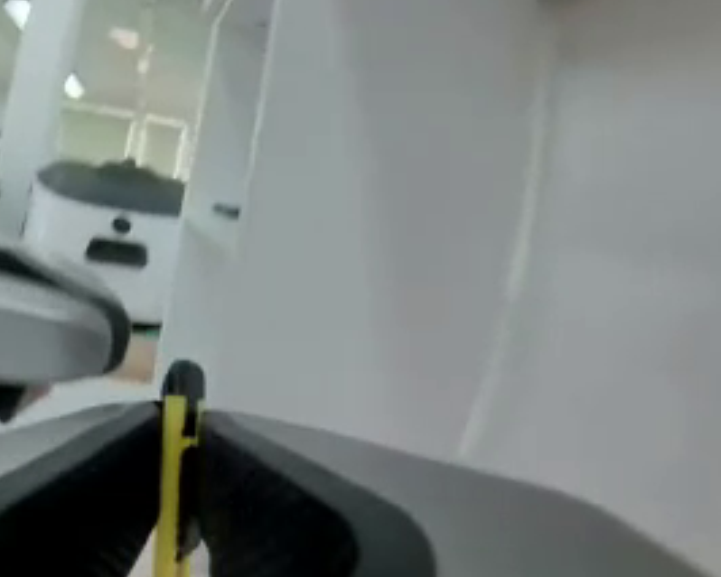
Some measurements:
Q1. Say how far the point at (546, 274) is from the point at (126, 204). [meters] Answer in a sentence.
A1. Going straight from the point at (546, 274) to the point at (126, 204) covers 0.883 m.

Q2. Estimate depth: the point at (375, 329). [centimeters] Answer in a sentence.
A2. Along the camera's viewing axis, the point at (375, 329) is 27.4 cm out.

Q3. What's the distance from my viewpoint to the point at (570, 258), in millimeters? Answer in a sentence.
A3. The distance from the camera to the point at (570, 258) is 310 mm.

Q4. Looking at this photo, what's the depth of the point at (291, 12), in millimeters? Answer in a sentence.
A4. The distance from the camera to the point at (291, 12) is 199 mm.

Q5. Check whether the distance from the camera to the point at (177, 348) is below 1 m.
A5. yes

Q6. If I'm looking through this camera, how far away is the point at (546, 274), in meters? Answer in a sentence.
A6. The point at (546, 274) lies at roughly 0.327 m from the camera.

